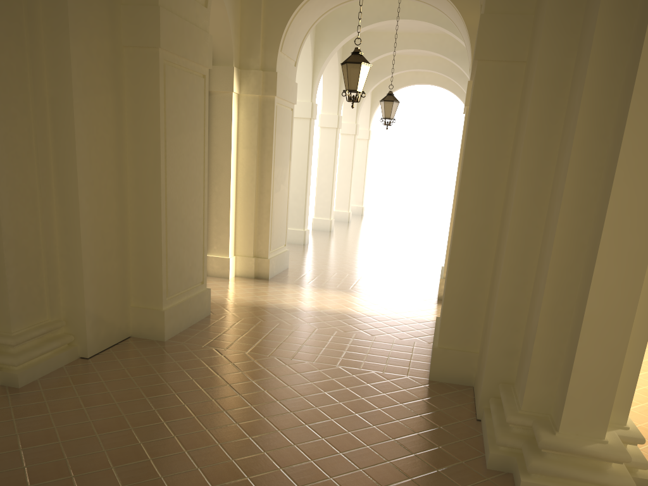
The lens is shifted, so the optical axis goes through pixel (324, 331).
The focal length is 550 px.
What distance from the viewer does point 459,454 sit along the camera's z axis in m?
5.05

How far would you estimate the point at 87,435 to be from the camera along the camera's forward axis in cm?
490

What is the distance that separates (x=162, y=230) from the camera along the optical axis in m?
7.07

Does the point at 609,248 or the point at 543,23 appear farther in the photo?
the point at 543,23

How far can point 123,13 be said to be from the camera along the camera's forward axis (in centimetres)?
637

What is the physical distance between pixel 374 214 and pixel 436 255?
1242cm

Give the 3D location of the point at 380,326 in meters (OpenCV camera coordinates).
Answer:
(0.90, -0.08, 8.87)

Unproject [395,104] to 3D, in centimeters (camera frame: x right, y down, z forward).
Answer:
(171, -548, 1335)

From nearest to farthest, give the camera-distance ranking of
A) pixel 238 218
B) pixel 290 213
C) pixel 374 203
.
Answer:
1. pixel 238 218
2. pixel 290 213
3. pixel 374 203

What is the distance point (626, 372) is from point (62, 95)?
606 cm

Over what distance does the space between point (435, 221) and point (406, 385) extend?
21.8 meters

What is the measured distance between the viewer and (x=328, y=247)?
54.0 ft

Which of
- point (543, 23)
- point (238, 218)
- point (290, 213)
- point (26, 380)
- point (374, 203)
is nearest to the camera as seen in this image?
point (543, 23)

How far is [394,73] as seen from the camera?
2194 centimetres

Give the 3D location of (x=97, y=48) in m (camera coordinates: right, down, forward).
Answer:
(-2.47, -3.09, 6.04)

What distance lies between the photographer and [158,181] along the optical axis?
6.87 meters

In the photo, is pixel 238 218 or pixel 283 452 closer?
pixel 283 452

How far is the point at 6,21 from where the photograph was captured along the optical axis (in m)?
5.23

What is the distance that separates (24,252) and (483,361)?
5.00 metres

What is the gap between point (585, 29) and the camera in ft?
14.2

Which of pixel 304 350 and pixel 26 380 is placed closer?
pixel 26 380

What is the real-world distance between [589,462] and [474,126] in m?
3.60

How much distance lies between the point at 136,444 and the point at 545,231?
13.2ft
